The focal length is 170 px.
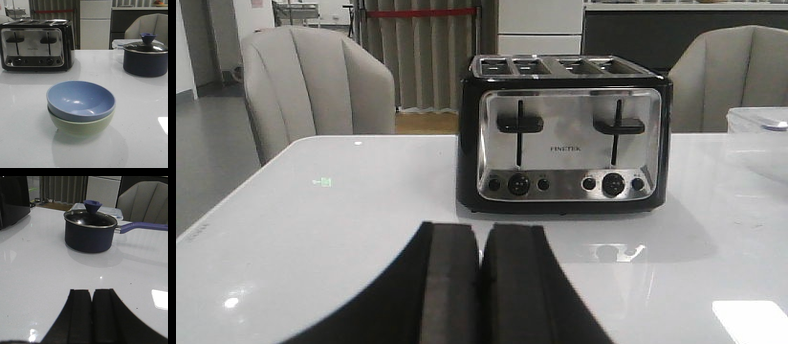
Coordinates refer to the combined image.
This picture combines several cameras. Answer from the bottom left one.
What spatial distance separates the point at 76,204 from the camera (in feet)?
2.40

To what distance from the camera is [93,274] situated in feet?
1.45

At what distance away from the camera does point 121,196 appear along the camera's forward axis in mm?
1480

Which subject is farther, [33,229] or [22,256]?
[33,229]

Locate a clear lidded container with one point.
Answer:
[109,210]

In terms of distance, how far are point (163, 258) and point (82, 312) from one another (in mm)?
548

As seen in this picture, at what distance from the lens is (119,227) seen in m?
0.56

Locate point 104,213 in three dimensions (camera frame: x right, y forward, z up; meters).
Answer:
(0.068, 0.580, 0.157)

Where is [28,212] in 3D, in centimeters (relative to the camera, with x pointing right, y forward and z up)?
(-23.9, 75.6, 20.8)

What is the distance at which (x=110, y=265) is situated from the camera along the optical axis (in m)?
0.49

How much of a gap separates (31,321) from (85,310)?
239mm

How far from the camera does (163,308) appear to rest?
1.195 feet

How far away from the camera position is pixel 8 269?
1.375 feet

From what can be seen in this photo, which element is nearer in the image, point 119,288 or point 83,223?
point 119,288

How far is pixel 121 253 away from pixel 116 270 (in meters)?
0.11

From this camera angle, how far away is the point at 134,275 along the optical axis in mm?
459

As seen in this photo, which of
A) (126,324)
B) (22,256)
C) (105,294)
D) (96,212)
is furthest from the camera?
(96,212)

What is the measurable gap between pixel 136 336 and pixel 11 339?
0.25 meters
